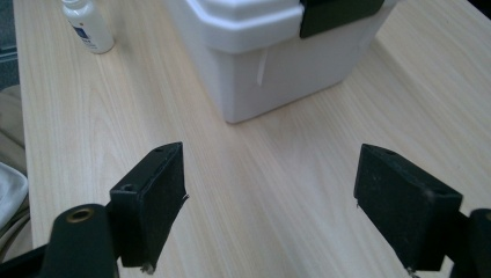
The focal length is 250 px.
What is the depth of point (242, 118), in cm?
25.4
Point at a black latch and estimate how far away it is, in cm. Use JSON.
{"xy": [328, 14], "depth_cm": 15.1}
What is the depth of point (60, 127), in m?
0.251
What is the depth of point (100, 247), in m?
0.052
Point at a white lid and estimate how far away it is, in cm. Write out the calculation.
Pixel: (246, 26)
Edge pixels: (202, 26), (299, 26)
Size in pixels = 299 − 202 = 97 px
Actual size ≈ 5.8 cm
Depth = focal length × actual size / size in pixels = 250 × 5.8 / 97 = 14.9 cm
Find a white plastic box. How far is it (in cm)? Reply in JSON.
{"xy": [263, 66], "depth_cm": 18.0}
